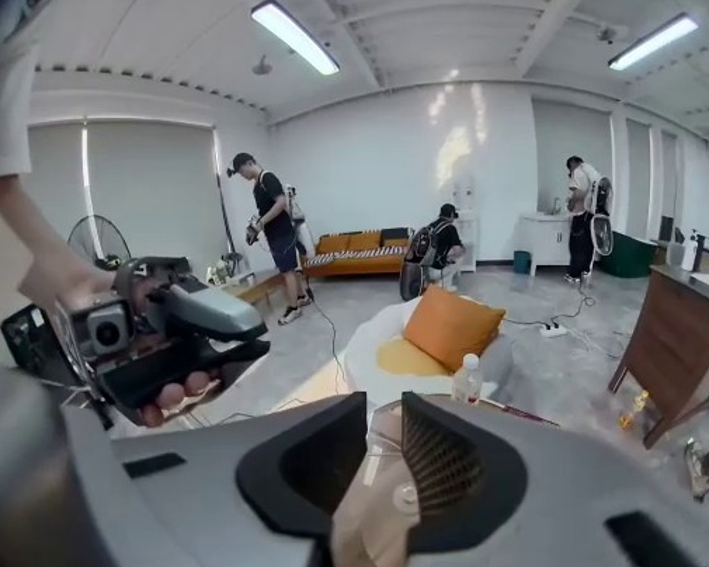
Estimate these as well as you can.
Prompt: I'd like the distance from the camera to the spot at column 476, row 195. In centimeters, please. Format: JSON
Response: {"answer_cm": 259.0}

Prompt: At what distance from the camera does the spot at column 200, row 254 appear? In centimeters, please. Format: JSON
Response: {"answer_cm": 261.5}

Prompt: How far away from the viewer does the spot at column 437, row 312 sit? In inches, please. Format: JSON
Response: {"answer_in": 45.2}

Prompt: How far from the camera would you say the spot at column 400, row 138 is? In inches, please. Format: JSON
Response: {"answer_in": 107.0}

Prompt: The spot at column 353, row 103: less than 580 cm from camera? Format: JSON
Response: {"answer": true}

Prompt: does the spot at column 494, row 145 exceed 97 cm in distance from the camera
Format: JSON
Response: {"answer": true}

